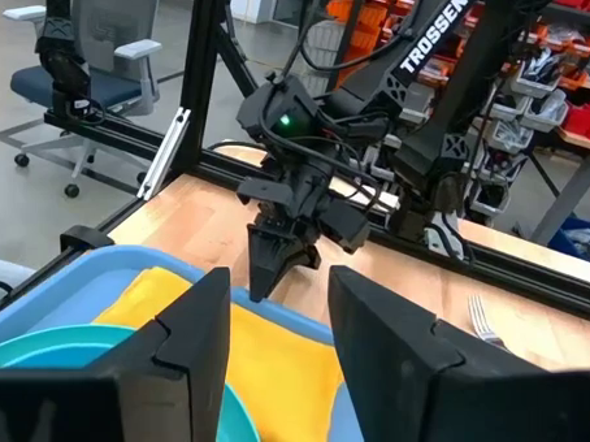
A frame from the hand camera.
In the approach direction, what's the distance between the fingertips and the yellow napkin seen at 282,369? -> Something like 218 mm.
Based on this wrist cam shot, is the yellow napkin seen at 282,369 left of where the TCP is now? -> no
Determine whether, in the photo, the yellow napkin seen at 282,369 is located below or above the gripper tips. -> The yellow napkin seen at 282,369 appears below the gripper tips in the photo.
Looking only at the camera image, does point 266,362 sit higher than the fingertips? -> No.
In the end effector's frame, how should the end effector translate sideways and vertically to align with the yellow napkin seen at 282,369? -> You'd move 32 mm to the right and 220 mm down.
